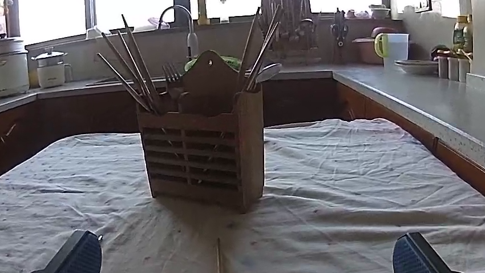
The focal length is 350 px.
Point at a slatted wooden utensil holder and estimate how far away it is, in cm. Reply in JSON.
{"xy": [197, 157], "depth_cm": 39.1}
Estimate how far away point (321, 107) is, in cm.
139.2
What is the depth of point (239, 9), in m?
1.950
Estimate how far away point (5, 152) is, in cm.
119.6
